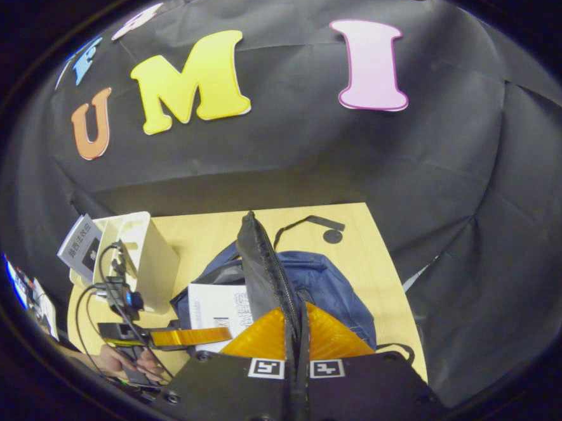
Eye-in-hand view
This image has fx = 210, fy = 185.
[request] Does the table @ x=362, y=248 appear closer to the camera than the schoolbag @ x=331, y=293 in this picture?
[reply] No.
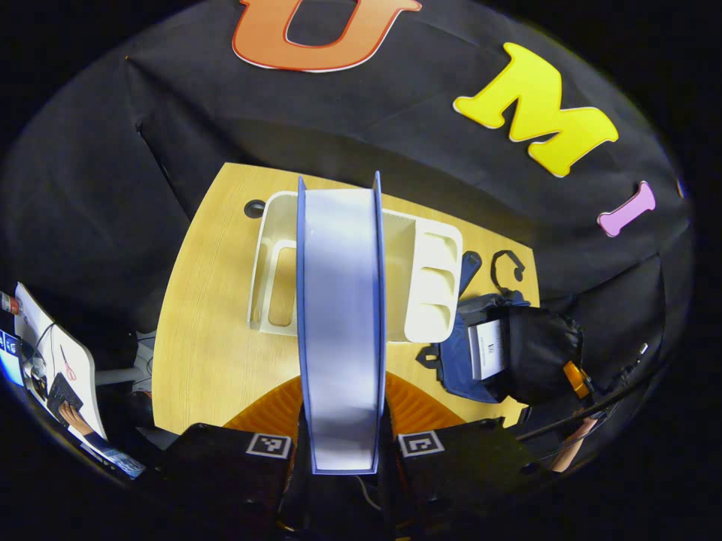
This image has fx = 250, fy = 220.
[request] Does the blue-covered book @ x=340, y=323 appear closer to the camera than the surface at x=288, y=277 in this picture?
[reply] Yes.
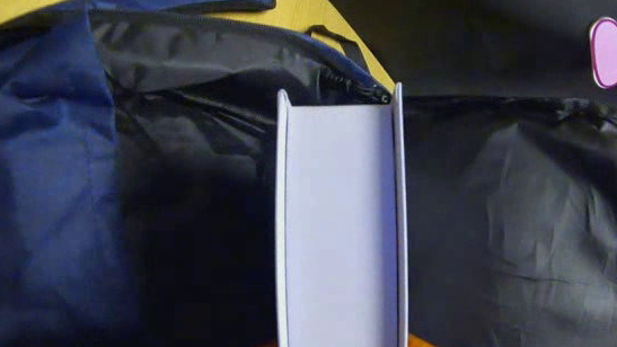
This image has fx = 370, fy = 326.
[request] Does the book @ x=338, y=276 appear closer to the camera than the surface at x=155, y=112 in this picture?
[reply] Yes.
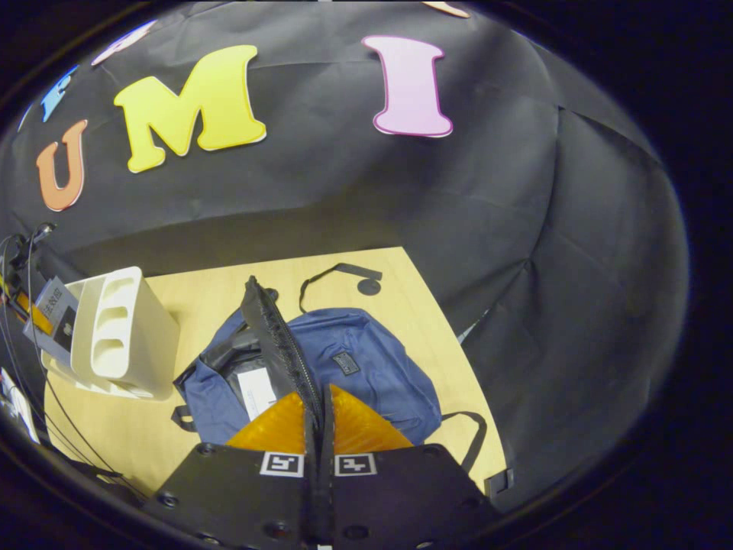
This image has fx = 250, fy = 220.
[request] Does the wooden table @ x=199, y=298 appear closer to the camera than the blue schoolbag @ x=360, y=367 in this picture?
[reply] No.
